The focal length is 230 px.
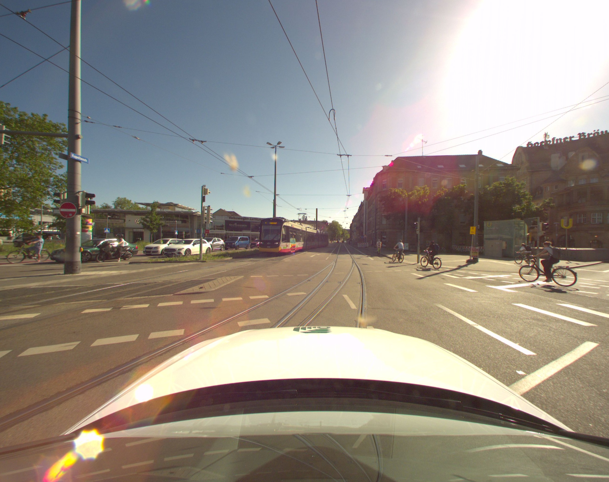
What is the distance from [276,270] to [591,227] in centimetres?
5732

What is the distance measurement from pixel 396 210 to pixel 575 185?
39.4 metres

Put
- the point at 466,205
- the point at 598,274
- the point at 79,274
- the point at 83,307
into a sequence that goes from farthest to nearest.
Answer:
1. the point at 466,205
2. the point at 598,274
3. the point at 79,274
4. the point at 83,307

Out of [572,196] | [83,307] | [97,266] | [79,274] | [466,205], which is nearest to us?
[83,307]

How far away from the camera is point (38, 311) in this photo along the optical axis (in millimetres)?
4987

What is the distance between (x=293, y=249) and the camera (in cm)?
2345

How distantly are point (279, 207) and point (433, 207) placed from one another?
24244mm

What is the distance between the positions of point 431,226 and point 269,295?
132 ft

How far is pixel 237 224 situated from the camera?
5810 cm

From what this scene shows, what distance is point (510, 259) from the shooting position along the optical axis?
22.0m

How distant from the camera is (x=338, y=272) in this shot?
11844 mm

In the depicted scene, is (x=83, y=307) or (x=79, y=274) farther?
(x=79, y=274)

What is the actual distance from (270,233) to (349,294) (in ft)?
53.5

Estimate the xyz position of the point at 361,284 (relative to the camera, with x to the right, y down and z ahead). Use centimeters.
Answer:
(201, 170, 871)

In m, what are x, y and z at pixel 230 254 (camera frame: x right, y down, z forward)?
(-7.16, 1.36, 20.82)

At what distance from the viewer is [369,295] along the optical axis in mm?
6887

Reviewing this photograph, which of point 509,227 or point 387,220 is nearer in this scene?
point 509,227

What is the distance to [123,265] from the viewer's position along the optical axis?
43.5 feet

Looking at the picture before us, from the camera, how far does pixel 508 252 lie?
25315 millimetres

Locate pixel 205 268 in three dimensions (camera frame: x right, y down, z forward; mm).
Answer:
(-5610, 1557, 12442)

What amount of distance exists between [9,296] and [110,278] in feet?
9.08

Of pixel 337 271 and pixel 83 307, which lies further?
pixel 337 271

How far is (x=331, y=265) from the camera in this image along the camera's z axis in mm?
15398
